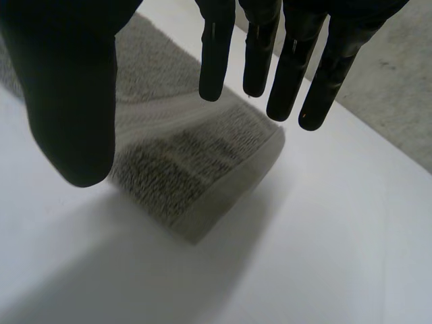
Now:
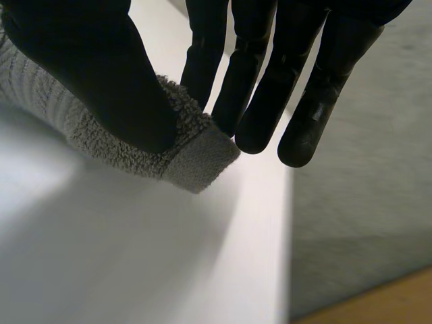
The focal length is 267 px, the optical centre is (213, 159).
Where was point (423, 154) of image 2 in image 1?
out of view
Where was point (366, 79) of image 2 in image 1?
out of view
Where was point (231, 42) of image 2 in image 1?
[362, 105]
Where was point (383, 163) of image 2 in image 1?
out of view
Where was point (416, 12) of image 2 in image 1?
out of view
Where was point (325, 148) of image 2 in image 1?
out of view
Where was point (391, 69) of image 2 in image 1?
out of view
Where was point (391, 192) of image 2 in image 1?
out of view
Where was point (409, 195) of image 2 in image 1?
out of view
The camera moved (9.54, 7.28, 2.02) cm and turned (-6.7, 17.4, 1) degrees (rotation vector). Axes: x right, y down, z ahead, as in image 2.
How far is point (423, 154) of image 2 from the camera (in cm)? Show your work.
In image 1: out of view, so can't triangulate
Depth ≈ 58.1 cm
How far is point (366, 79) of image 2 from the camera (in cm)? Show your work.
In image 1: out of view, so can't triangulate
Depth ≈ 55.2 cm
